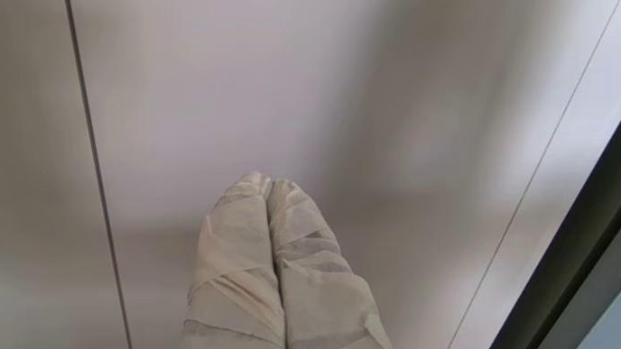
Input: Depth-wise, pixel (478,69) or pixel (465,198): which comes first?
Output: pixel (478,69)
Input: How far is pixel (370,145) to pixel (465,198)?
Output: 151 mm
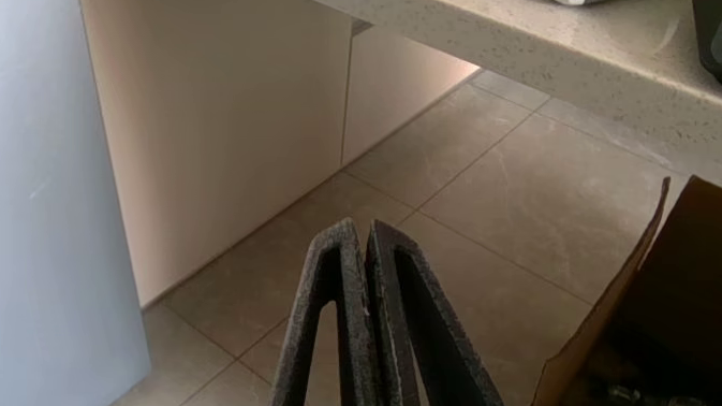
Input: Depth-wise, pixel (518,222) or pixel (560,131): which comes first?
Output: pixel (518,222)
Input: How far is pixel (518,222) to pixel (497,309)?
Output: 291 mm
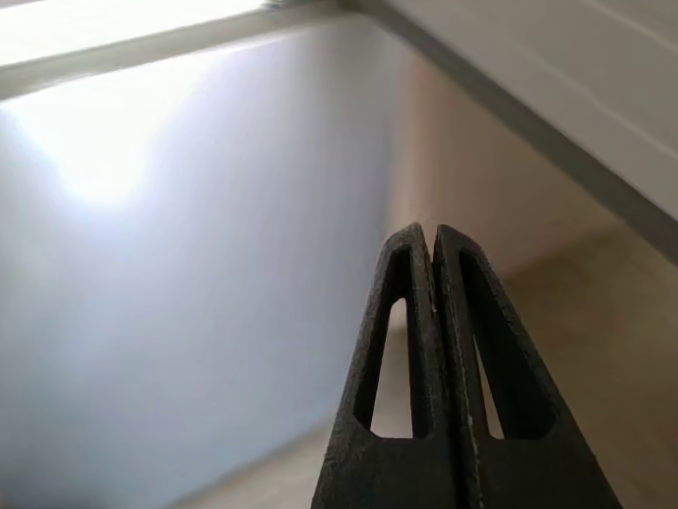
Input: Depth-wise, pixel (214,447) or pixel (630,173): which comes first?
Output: pixel (630,173)
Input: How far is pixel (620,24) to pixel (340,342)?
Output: 751 mm
